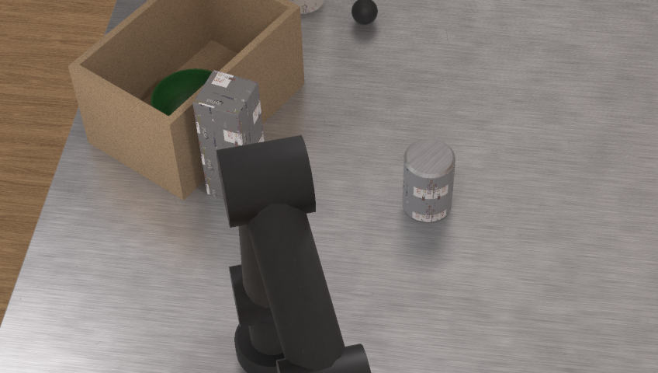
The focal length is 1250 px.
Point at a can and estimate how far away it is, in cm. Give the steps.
Position in the image: (428, 179)
Endpoints: (427, 222), (430, 139)
Span in the image = sqrt((430 - 427)**2 + (222 - 139)**2) = 83 px
Physical span ~ 12.5 cm
Distance from the camera = focal length * physical span / span in the image = 1250 * 12.5 / 83 = 188.3 cm
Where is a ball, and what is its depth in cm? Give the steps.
Position in the image: (364, 12)
Endpoints: (351, 12), (377, 12)
Span in the image = 377 - 351 = 26 px
Physical span ~ 4.3 cm
Distance from the camera = focal length * physical span / span in the image = 1250 * 4.3 / 26 = 206.7 cm
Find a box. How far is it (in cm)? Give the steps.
Position in the image: (226, 120)
Endpoints: (198, 136), (262, 130)
Span in the image = sqrt((262 - 198)**2 + (136 - 130)**2) = 64 px
Physical span ~ 9.7 cm
Distance from the camera = focal length * physical span / span in the image = 1250 * 9.7 / 64 = 189.5 cm
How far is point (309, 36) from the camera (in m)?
2.105
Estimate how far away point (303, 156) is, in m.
1.226
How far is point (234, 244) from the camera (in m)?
1.833
